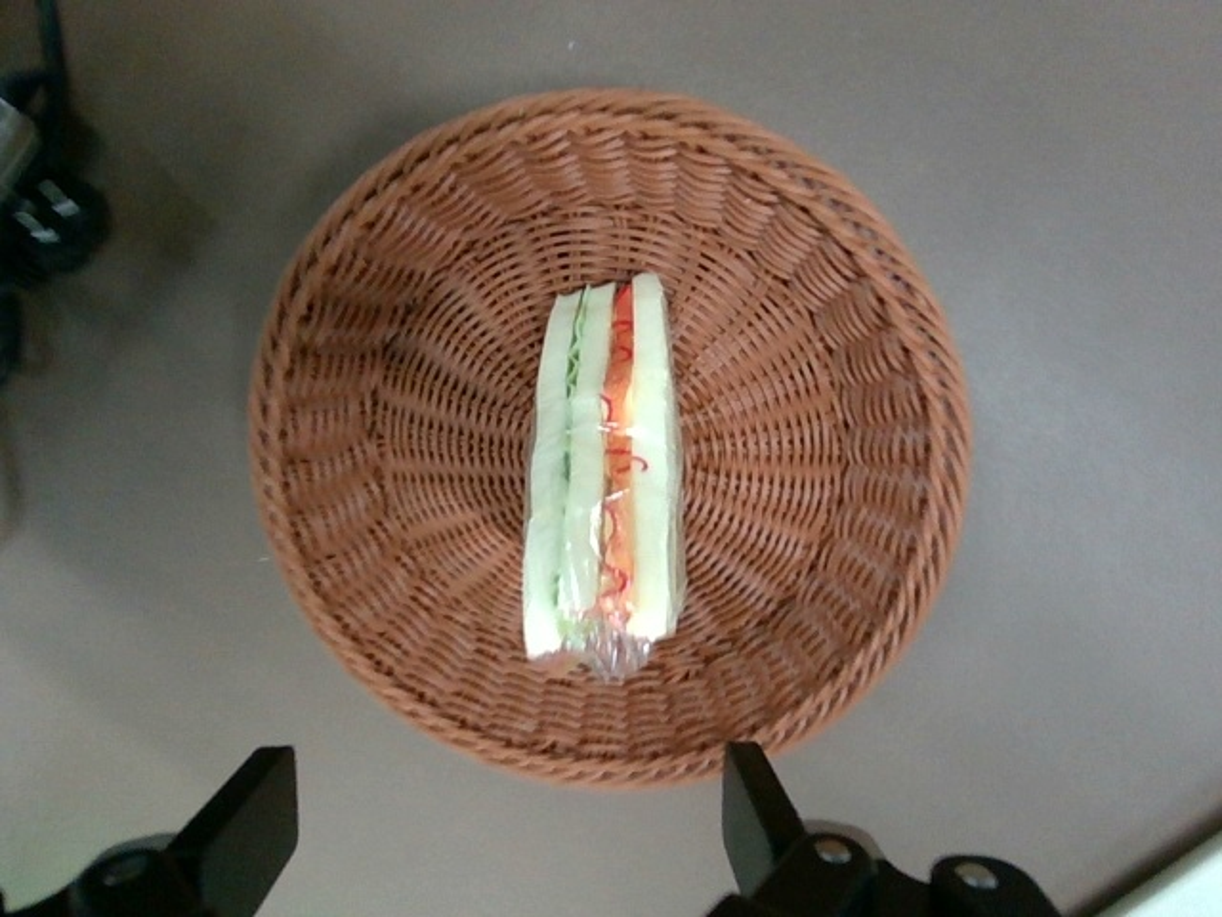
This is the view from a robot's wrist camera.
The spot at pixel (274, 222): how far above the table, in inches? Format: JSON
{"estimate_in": 0.0}
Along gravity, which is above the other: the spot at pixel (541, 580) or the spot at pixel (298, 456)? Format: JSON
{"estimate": "spot at pixel (541, 580)"}
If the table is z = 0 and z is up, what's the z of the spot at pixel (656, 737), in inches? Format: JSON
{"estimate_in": 1.6}
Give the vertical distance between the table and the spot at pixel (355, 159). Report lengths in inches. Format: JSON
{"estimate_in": 0.0}
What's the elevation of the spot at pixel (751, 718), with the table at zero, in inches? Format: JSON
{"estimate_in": 1.7}
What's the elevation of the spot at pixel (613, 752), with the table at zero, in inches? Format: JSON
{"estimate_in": 1.7}
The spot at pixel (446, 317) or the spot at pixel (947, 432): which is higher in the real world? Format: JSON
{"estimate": "spot at pixel (947, 432)"}
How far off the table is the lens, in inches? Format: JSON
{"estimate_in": 13.3}
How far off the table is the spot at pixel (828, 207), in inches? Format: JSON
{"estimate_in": 1.9}
